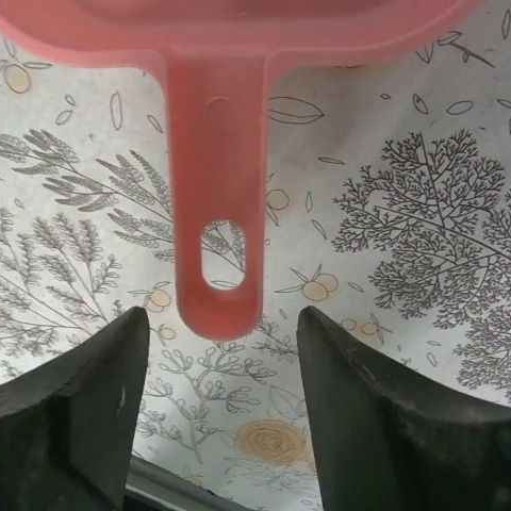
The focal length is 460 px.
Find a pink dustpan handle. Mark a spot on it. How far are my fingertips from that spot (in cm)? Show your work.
Where the fingertips would meet: pixel (222, 317), depth ≈ 14.9 cm
Pink dustpan handle: pixel (215, 85), depth ≈ 11.1 cm
Forward = object depth - fingertip depth = 11.1 - 14.9 = -3.8 cm
Right of the fingertips ≈ -0.1 cm
Down from the fingertips ≈ -6.1 cm
Total distance = √(forward² + right² + down²) = √((-3.8)² + (-0.1)² + (-6.1)²) = 7.2 cm
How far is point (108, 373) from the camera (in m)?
0.105
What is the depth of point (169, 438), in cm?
25.5
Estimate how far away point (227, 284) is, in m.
0.192
